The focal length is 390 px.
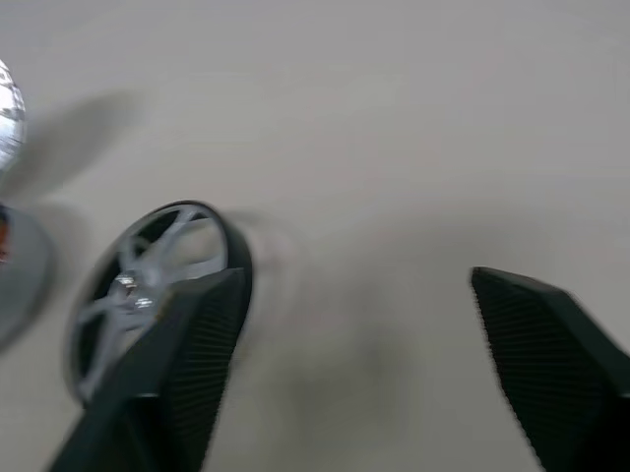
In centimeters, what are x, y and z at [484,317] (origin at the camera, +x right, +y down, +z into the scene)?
(4.2, 1.9, 9.5)

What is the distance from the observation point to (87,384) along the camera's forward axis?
143mm

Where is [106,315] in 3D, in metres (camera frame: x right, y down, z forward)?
(-0.082, 0.031, 0.155)

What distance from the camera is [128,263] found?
0.162 m

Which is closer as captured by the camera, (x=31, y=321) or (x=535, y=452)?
(x=535, y=452)

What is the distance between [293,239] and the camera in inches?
6.73

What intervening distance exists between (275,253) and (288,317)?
35 mm

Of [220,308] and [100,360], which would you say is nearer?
[220,308]

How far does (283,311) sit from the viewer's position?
14.6cm

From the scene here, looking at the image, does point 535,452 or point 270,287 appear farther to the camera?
point 270,287

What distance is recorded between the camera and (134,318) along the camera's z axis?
0.149m

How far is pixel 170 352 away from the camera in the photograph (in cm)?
6.0

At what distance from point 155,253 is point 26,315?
7.5 centimetres

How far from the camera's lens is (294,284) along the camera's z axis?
155mm

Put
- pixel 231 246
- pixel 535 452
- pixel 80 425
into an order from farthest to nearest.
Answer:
pixel 231 246
pixel 535 452
pixel 80 425

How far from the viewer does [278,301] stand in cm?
15.1

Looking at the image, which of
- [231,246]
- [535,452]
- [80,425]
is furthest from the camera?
[231,246]

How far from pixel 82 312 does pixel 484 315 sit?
15.3cm

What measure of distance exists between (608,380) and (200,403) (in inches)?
2.58

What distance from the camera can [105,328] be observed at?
0.153 meters

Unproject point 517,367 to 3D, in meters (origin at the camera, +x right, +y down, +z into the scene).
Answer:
(0.042, 0.026, 0.080)

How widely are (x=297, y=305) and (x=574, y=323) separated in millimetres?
95

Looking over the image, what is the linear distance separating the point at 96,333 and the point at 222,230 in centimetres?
7.0
